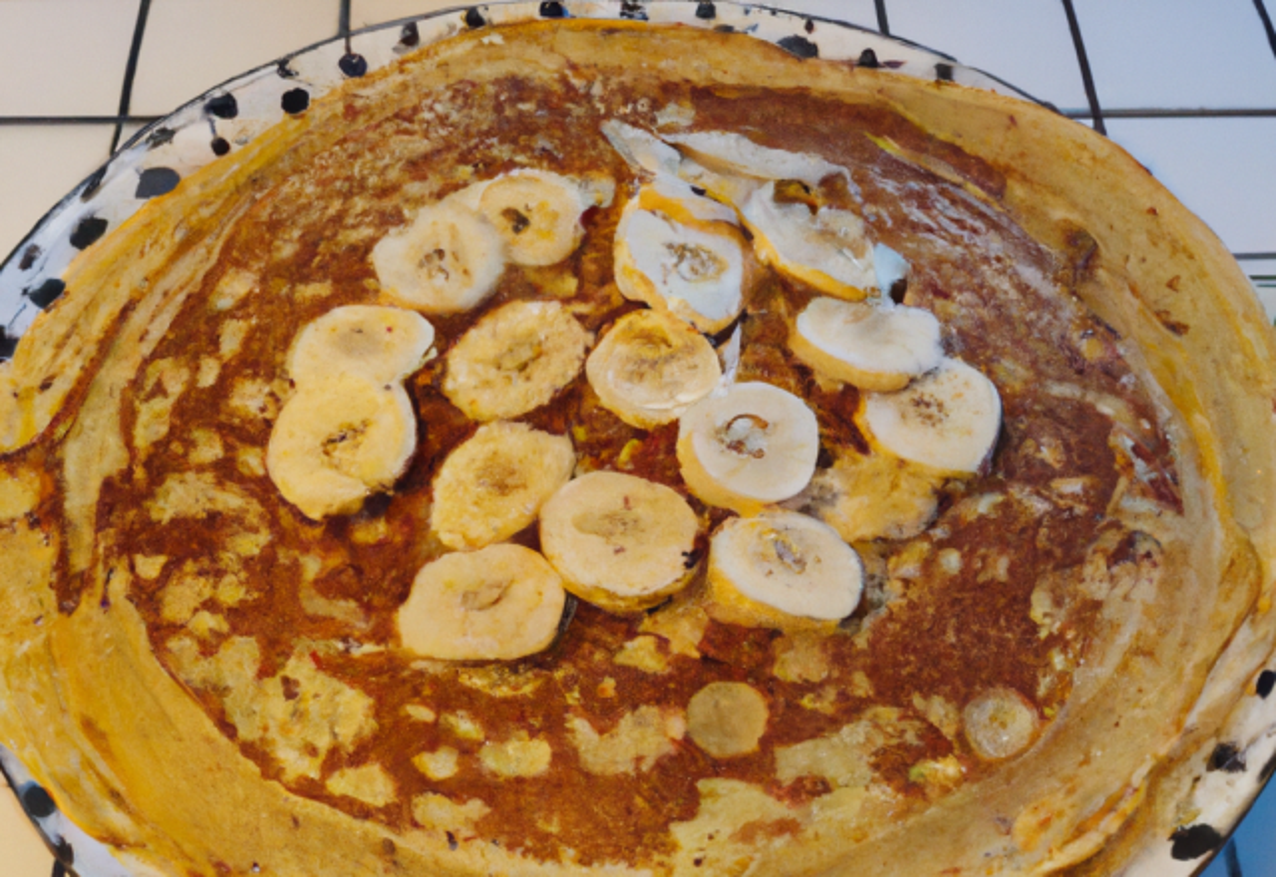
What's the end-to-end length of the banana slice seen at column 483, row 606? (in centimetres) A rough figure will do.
Approximately 3 cm
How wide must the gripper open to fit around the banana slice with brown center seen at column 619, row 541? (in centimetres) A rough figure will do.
Approximately 3 cm
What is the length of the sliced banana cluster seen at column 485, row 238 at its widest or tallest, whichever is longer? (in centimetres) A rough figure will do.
Approximately 5 cm
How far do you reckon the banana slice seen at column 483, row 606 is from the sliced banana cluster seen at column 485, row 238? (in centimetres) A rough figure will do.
Approximately 8 cm
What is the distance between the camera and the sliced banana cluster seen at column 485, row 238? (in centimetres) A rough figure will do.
Approximately 22 cm
